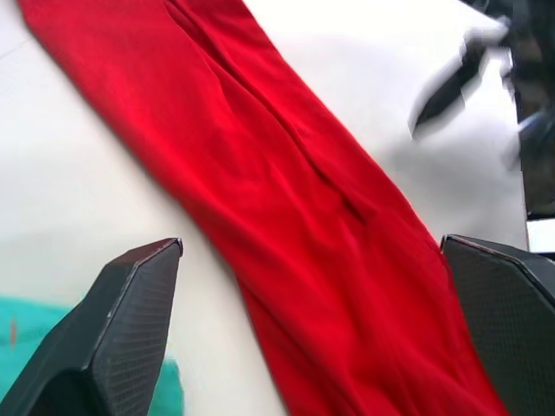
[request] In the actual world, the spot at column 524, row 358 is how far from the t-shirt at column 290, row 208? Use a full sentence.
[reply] A straight line from the spot at column 524, row 358 to the t-shirt at column 290, row 208 would be 17 cm long.
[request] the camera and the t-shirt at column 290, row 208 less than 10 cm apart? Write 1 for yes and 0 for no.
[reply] 0
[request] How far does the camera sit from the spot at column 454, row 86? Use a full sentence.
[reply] In camera coordinates, the spot at column 454, row 86 has a depth of 28 cm.
